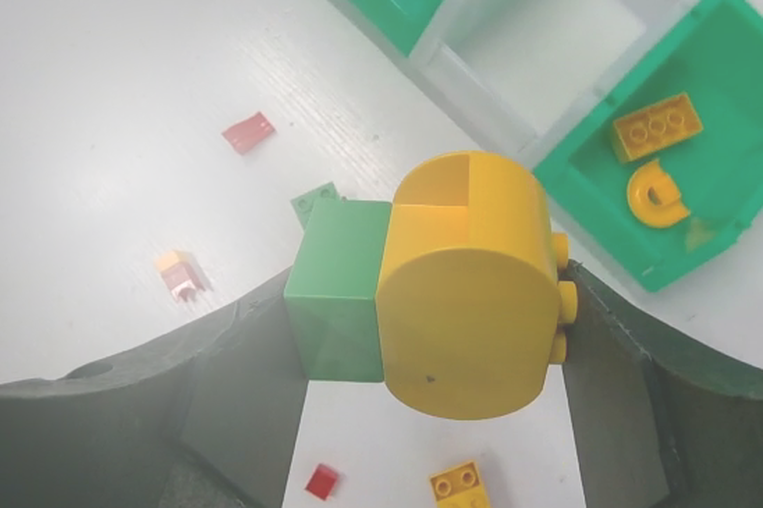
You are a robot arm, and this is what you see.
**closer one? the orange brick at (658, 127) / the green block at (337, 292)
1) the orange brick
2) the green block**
2

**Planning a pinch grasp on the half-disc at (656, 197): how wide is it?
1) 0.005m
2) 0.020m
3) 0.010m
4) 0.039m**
4

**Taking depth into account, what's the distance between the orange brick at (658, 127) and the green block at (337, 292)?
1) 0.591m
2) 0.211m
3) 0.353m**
3

